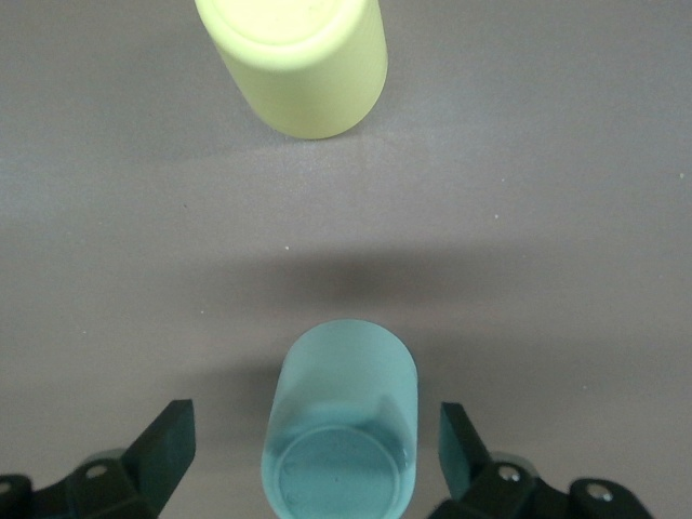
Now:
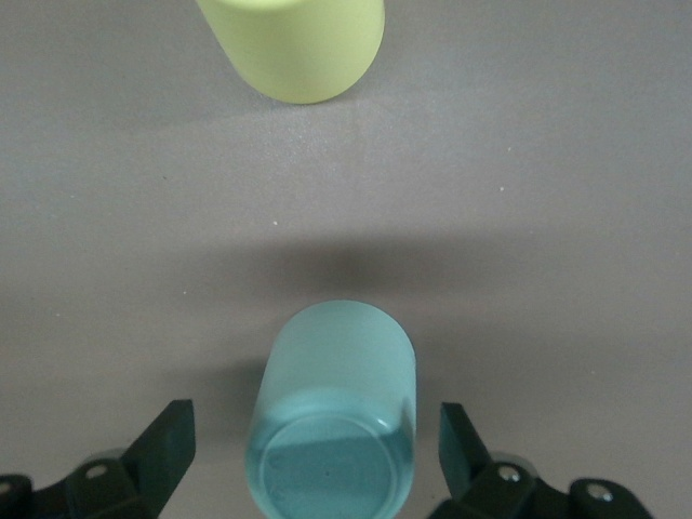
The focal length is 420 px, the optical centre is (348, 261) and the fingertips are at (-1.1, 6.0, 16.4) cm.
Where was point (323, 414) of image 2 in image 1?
[331, 425]
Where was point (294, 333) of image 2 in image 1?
[305, 350]
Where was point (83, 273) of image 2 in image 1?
[108, 293]
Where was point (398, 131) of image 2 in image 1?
[400, 163]
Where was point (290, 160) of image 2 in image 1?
[301, 190]
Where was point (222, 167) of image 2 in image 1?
[238, 196]
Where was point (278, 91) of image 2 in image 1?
[290, 128]
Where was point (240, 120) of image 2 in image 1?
[255, 154]
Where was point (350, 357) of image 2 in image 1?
[358, 373]
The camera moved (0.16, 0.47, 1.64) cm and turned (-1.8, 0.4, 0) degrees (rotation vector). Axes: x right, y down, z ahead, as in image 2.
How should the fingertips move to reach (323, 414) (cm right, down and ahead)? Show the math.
Match in image 1: (331, 425)
Lens distortion: small
Corrected for the turn = (331, 425) rotated by (1.8, -0.4, 0) degrees = (328, 410)
Parallax in x = 328 - 323 = 5 px, too small to triangulate
Depth by eye ≈ 12.4 cm
Right of the camera = (x - centre x) × depth / focal length = (323 - 348) × 12.4 / 420 = -0.7 cm
Down from the camera = (y - centre y) × depth / focal length = (414 - 261) × 12.4 / 420 = 4.5 cm
From the fingertips = (right, down, depth) - fingertips = (-0.7, 4.5, 12.4) - (-1.1, 6.0, 16.4) = (0.4, -1.5, -4.0) cm
Between the fingers? no
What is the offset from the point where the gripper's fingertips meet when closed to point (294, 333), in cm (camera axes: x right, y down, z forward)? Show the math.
Match in image 1: (305, 350)
Lens distortion: small
Corrected for the turn = (305, 350) rotated by (1.8, -0.4, 0) degrees = (302, 336)
Parallax in x = 302 - 294 = 8 px, too small to triangulate
Depth by eye ≈ 18.1 cm
Right of the camera = (x - centre x) × depth / focal length = (294 - 348) × 18.1 / 420 = -2.3 cm
Down from the camera = (y - centre y) × depth / focal length = (333 - 261) × 18.1 / 420 = 3.1 cm
From the fingertips = (right, down, depth) - fingertips = (-2.3, 3.1, 18.1) - (-1.1, 6.0, 16.4) = (-1.2, -2.9, 1.7) cm
Between the fingers? no
